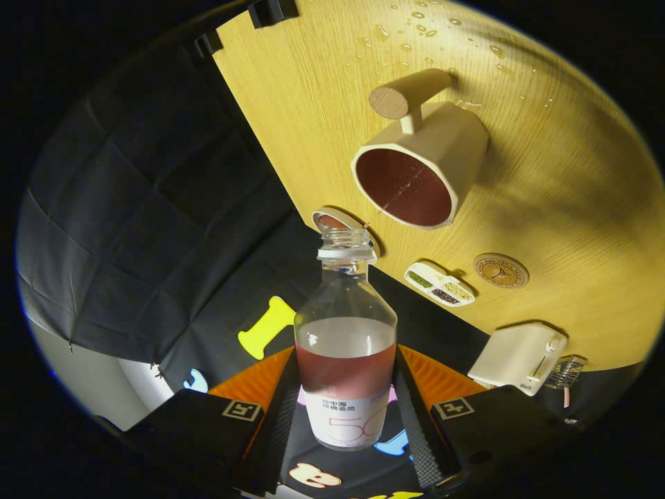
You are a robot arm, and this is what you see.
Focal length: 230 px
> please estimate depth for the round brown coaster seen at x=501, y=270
About 27.5 cm.
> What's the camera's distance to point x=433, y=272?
About 41.6 cm.
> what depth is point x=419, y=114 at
About 11.3 cm.
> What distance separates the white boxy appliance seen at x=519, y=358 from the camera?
About 24.9 cm.
